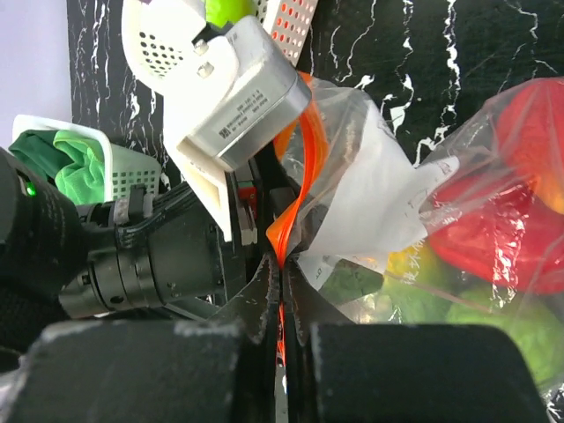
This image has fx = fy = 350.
The estimated distance from the surface at column 391, row 315 to the surface at column 27, row 63 is 32.1 in.
Seen from the camera, the surface at column 515, row 99 lies at a depth of 10.2 in.
The camera's distance to the surface at column 228, row 389 comes out to 1.3 in.
Between the surface at column 241, row 61 and the surface at column 35, row 49, the greater distance from the camera belongs to the surface at column 35, row 49.
The segment joining the surface at column 515, row 99 and the surface at column 228, row 389 has a length of 12.1 in.
The picture puts the surface at column 27, row 63 at a depth of 26.8 in.
